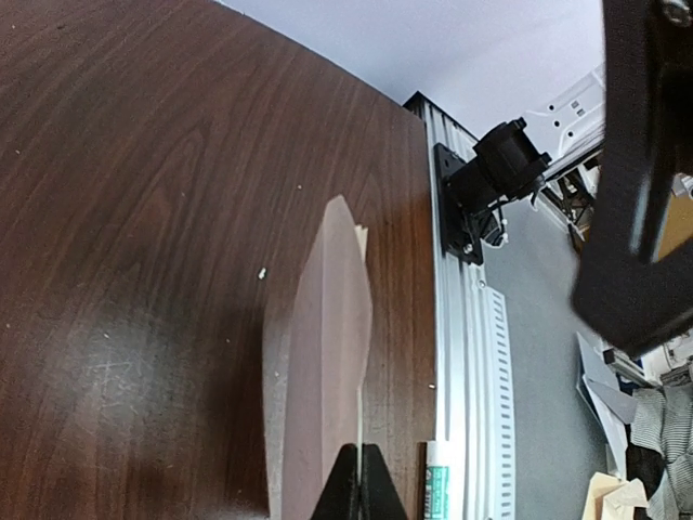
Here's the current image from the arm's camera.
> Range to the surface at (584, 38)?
Approximately 43.0 cm.
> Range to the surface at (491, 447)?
Approximately 33.1 cm.
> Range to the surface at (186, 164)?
Approximately 27.0 cm.
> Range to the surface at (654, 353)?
Approximately 72.1 cm.
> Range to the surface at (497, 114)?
Approximately 59.3 cm.
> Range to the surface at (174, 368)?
Approximately 20.6 cm.
